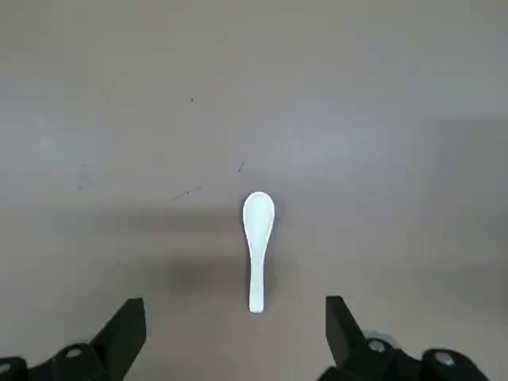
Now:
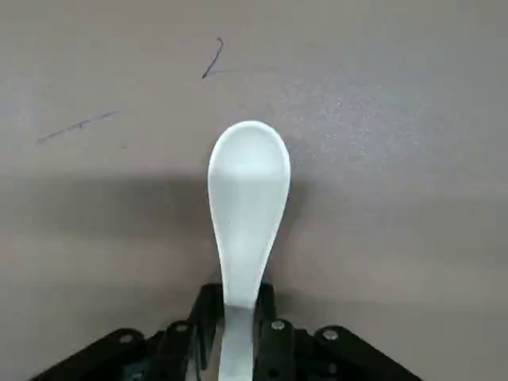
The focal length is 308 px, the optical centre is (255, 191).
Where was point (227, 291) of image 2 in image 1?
[252, 259]
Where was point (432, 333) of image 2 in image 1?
[337, 275]
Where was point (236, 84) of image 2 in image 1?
[251, 174]
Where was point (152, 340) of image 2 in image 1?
on the gripper
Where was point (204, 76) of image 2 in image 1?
[238, 170]
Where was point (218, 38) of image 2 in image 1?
[243, 156]
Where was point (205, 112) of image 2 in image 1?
[238, 186]
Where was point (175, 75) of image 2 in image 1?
[225, 171]
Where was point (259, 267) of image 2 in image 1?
[263, 248]
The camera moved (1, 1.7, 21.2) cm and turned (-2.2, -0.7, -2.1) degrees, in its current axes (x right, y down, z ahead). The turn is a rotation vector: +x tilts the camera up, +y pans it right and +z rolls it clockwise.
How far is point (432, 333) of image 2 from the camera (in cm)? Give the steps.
Match in image 1: (337, 275)
Lens distortion: small
Without the rotation = (337, 275) rotated by (2.2, 0.7, 2.1) degrees = (337, 266)
Disparity in x = 337 - 432 = -95 px
Pixels from centre = 337 - 255 = 82 px
Depth = (focal length * move right - pixels from centre * move ahead) / disparity = (308 * 1 - 82 * 21.2) / (-95) = (308 - 1738.4) / (-95) = -1430.4 / (-95) = 15.1 cm
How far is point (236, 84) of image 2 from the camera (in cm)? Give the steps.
Match in image 1: (251, 174)
Lens distortion: small
Without the rotation = (251, 174) rotated by (2.2, 0.7, 2.1) degrees = (256, 162)
Disparity in y = 162 - 84 = 78 px
Pixels from centre = 162 - 191 = -29 px
Depth = (focal length * move down - pixels from centre * move ahead) / disparity = (308 * 1.7 - (-29) * 21.2) / 78 = (523.6 - (-614.8)) / 78 = 1138.4 / 78 = 14.6 cm
